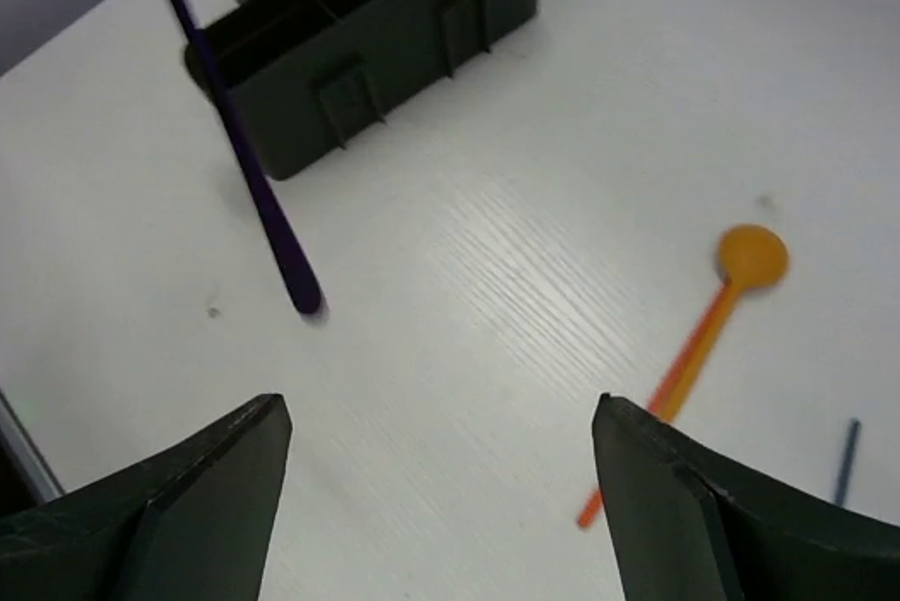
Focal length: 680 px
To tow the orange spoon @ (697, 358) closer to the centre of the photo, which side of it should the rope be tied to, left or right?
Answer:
left
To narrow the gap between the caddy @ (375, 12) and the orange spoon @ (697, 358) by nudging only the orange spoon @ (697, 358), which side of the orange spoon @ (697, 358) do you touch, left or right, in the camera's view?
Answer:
right
